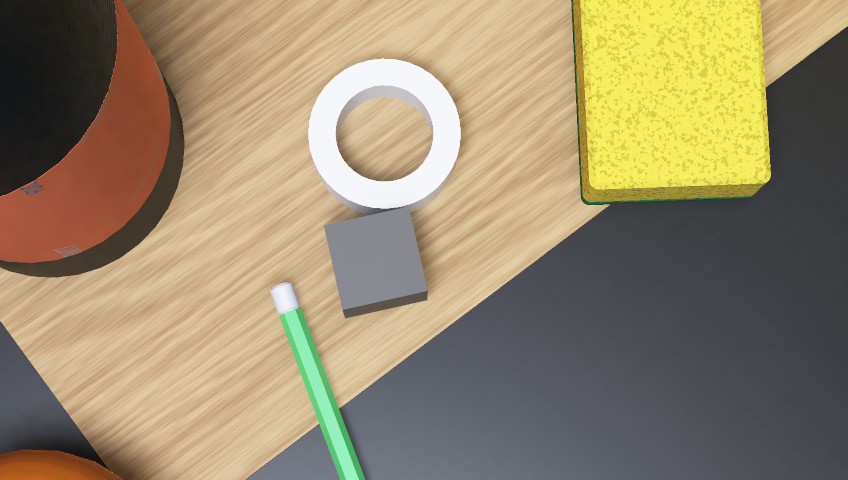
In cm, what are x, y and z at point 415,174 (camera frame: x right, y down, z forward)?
(-0.3, -2.1, 65.9)

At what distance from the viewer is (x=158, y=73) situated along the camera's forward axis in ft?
2.051

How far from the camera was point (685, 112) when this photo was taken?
0.645 m

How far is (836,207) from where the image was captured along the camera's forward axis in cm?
68.0

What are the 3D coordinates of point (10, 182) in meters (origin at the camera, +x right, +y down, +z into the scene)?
(-0.104, -0.014, 0.510)

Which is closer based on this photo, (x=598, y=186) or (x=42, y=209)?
(x=42, y=209)

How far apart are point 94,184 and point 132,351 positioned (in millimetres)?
116

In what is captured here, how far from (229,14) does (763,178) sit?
187 millimetres

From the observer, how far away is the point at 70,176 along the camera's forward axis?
21.25 inches

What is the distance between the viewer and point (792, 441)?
2.196ft

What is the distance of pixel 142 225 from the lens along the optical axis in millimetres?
657

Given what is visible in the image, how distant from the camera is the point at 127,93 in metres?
0.550

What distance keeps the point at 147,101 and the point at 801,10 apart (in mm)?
234

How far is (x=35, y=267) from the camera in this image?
646 millimetres

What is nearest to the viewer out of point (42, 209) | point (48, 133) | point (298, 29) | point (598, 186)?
point (48, 133)

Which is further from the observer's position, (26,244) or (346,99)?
(346,99)

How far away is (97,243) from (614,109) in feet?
0.553
